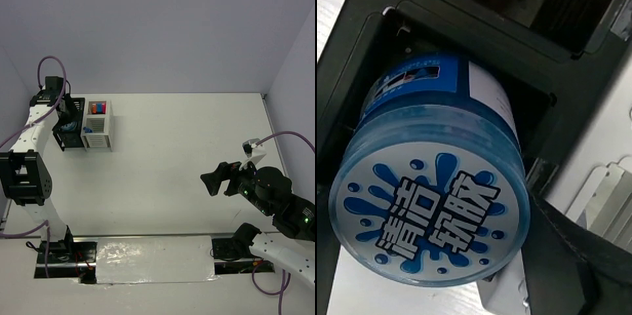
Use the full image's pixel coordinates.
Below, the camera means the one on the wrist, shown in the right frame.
**Question:** Say how far the black box at pixel (340,77) is from the round light-blue tin at pixel (428,211).
A) 9.9 cm
B) 6.9 cm
C) 14.3 cm
D) 20.6 cm
**Answer:** B) 6.9 cm

**Question:** How much farther away does the black box at pixel (340,77) sit than the round light-blue tin at pixel (428,211)?
A) 9.8 cm
B) 3.3 cm
C) 4.8 cm
D) 6.8 cm
**Answer:** B) 3.3 cm

**Question:** distance the spot at (412,151) and the spot at (493,141)
A) 2.3 cm
B) 1.3 cm
C) 0.8 cm
**Answer:** A) 2.3 cm

**Question:** Let me check the distance from the spot at (580,30) to the spot at (330,45).
A) 5.1 cm
B) 10.0 cm
C) 19.5 cm
**Answer:** B) 10.0 cm

**Question:** Which has the lower depth value, the spot at (412,32) or the spot at (412,151)?
A) the spot at (412,32)
B) the spot at (412,151)
**Answer:** B) the spot at (412,151)

**Question:** I'm trying to tell which is farther from the camera, the spot at (580,30) or the spot at (493,141).
A) the spot at (580,30)
B) the spot at (493,141)
**Answer:** A) the spot at (580,30)

